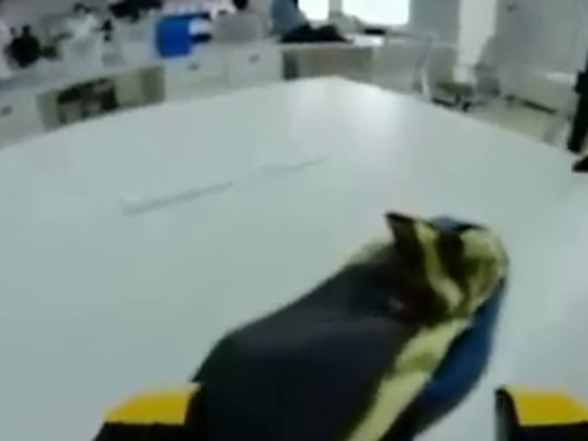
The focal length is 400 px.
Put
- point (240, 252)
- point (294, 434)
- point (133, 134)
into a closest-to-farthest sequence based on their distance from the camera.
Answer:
point (294, 434)
point (240, 252)
point (133, 134)

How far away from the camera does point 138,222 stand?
436 millimetres

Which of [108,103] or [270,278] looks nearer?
[270,278]

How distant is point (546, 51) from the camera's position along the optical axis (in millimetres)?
3553

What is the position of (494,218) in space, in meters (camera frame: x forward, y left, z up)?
(0.412, -0.228, 0.003)

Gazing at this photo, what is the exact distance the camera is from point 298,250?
1.231 ft

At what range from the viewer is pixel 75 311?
303mm

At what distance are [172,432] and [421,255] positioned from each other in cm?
22.2

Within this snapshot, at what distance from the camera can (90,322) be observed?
292 mm

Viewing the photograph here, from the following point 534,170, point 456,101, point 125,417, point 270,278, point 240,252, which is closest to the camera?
point 125,417

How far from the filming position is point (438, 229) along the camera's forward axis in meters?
0.27

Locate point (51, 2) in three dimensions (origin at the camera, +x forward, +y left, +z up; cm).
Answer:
(455.6, 386.3, 328.5)

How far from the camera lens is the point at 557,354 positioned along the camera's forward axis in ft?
0.76

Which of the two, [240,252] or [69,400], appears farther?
[240,252]

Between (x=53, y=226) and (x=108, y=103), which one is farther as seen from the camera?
(x=108, y=103)

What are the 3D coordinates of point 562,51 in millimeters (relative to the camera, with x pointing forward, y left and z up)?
(3388, -2939, 1950)

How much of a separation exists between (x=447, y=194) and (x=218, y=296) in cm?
30.9

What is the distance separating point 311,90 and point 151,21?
1.63 m

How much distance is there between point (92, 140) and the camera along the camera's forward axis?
744mm

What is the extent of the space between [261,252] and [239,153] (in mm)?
279

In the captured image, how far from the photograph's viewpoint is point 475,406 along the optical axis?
208 mm

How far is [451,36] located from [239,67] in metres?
2.71

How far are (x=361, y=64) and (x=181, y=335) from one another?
2876 millimetres
